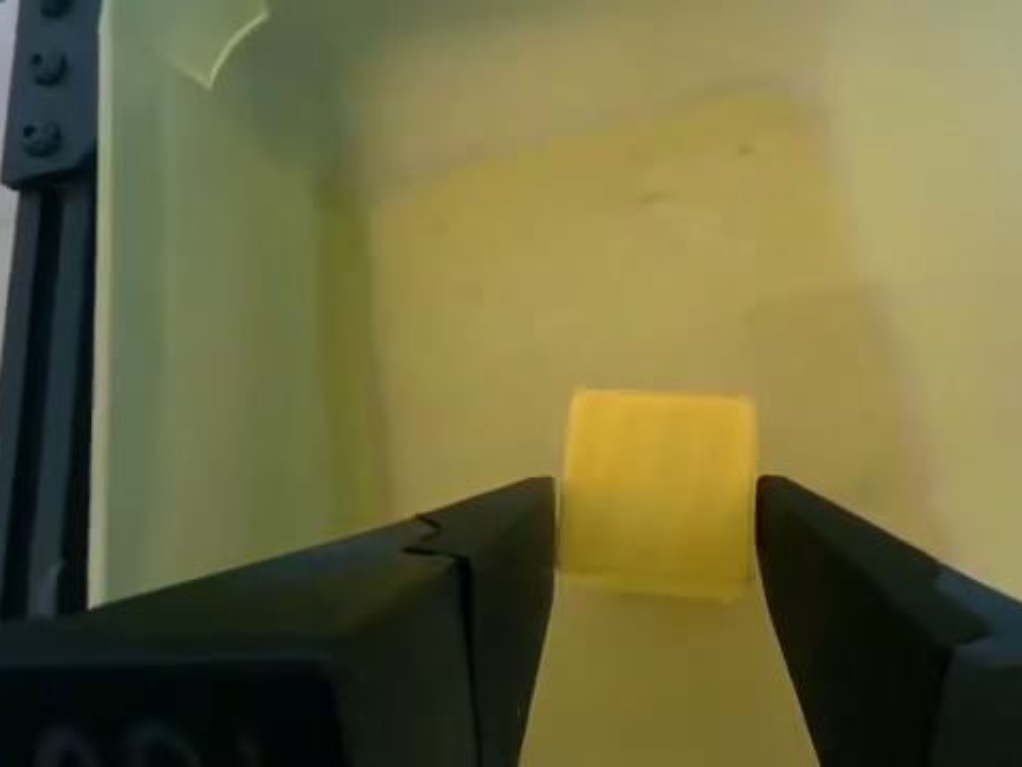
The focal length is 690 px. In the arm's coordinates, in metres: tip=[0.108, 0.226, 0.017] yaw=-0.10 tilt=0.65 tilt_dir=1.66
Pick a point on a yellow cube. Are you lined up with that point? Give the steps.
Yellow cube: at (654, 488)
Going straight down, the gripper lands at: (656, 511)
Offset right in the picture ≈ 0.001 m
Offset up in the picture ≈ 0.003 m
Picture right, in the arm's axes = (cos(yaw), sin(yaw)) = (cos(-0.10), sin(-0.10)) = (0.995, -0.100)
Picture up, in the arm's axes = (-sin(yaw), cos(yaw)) = (0.100, 0.995)
Move = offset right · picture right + offset up · picture up = 0.001 · (0.995, -0.100) + 0.003 · (0.100, 0.995) = (0.001, 0.003) m
Goal = tip + move = (0.108, 0.226) + (0.001, 0.003) = (0.109, 0.229) m
Length of the move = √(0.001² + 0.003²) = 0.003 m
Lined up (within 0.02 m)? 0.003 < 0.02, so yes
